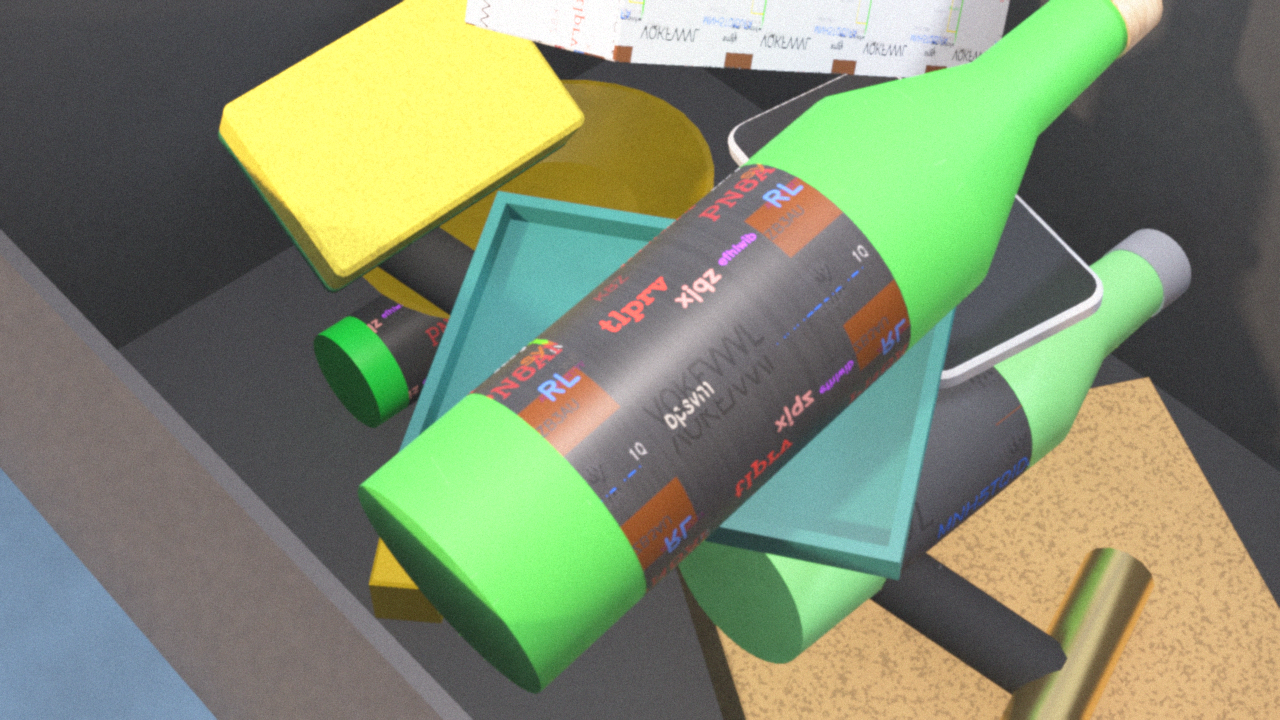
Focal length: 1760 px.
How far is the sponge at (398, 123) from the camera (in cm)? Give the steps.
Real size ≈ 7.3 cm
Endpoints: (343, 37), (457, 214)
Size in the image = √((457 - 343)² + (214 - 37)²) = 211 px
Distance = focal length × real size / size in the image = 1760 × 7.3 / 211 = 60.9 cm
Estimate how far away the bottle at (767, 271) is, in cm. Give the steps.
Real size ≈ 7.3 cm
Endpoints: (701, 199), (871, 383)
Size in the image = √((871 - 701)² + (383 - 199)²) = 251 px
Distance = focal length × real size / size in the image = 1760 × 7.3 / 251 = 51.2 cm
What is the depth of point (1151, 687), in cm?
62.7
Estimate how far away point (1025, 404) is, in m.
0.601
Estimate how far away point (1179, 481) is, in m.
0.685
